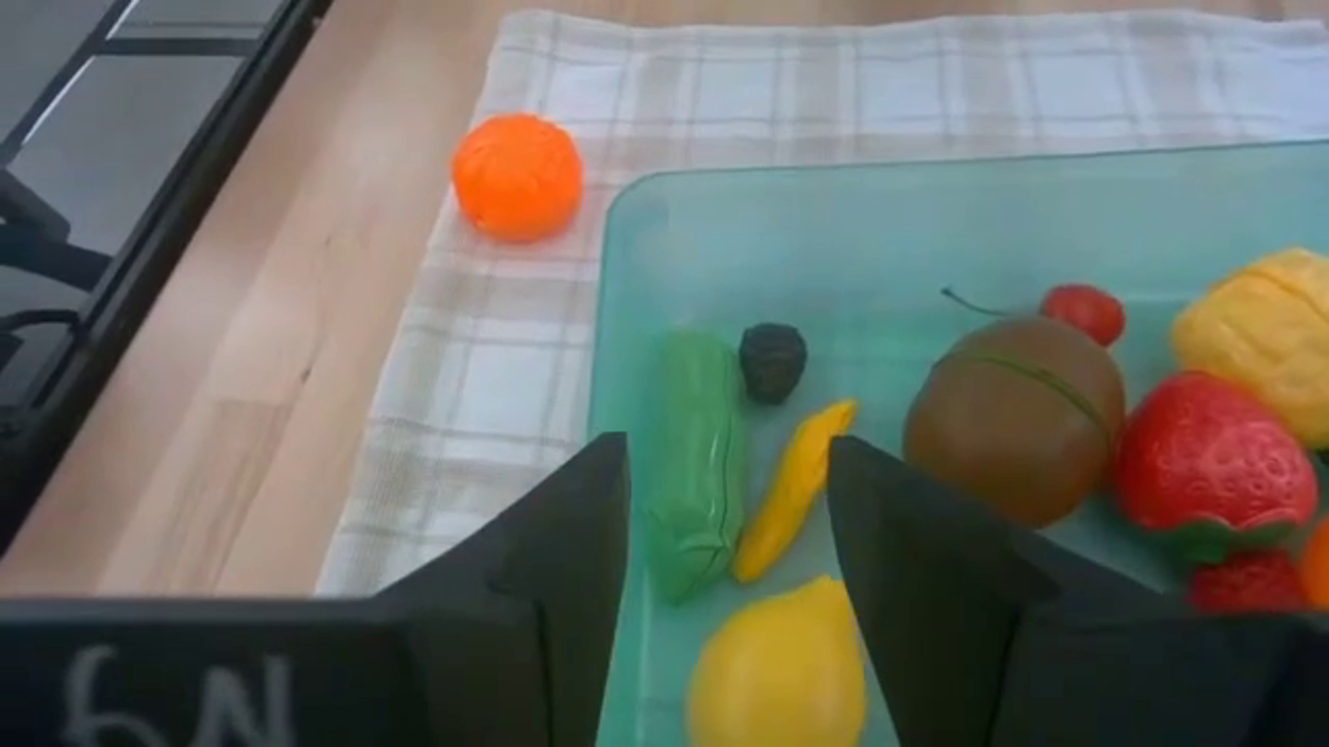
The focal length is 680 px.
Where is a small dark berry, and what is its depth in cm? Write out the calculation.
Position in the image: (773, 351)
Edges: (773, 324), (773, 403)
Size in pixels = 403 − 324 = 79 px
Physical size ≈ 2.6 cm
Depth = focal length × physical size / size in pixels = 680 × 2.6 / 79 = 22.4 cm
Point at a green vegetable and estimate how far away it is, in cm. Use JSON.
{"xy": [694, 509], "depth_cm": 19.3}
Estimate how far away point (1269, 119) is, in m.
0.27
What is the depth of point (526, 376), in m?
0.25
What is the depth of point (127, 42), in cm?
192.6
